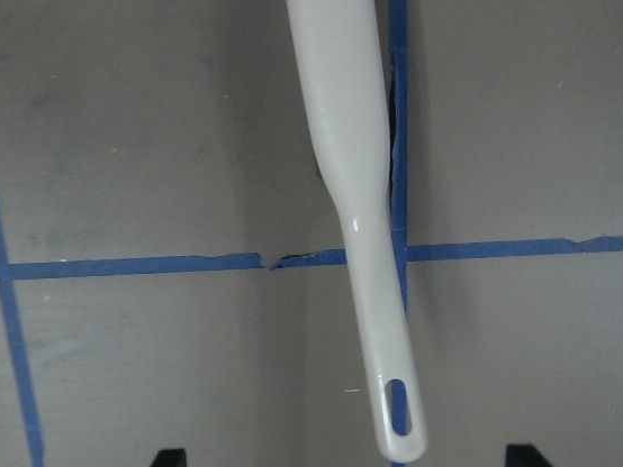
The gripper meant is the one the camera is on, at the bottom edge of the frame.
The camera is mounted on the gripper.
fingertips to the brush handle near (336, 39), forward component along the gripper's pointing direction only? About 3.5 in
